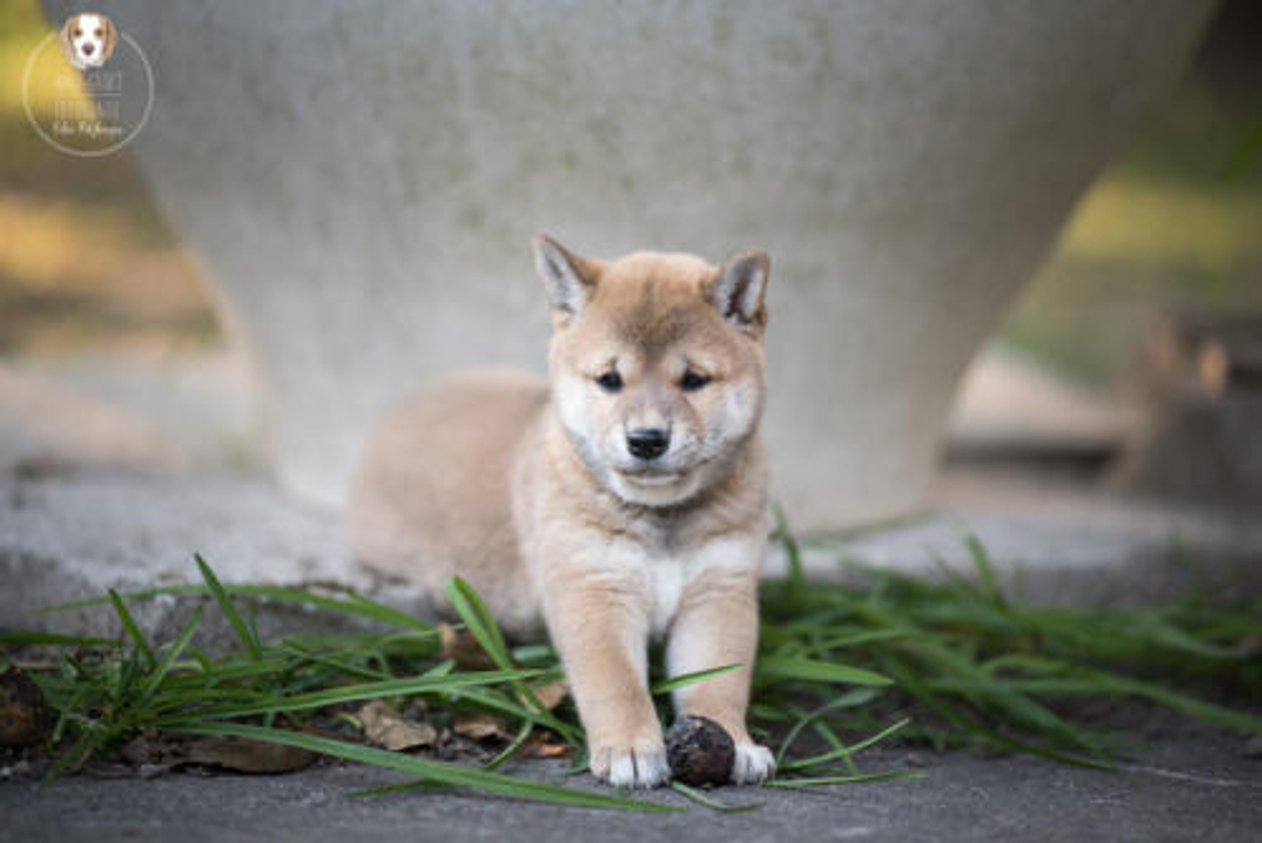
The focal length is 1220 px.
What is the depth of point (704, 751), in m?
2.287
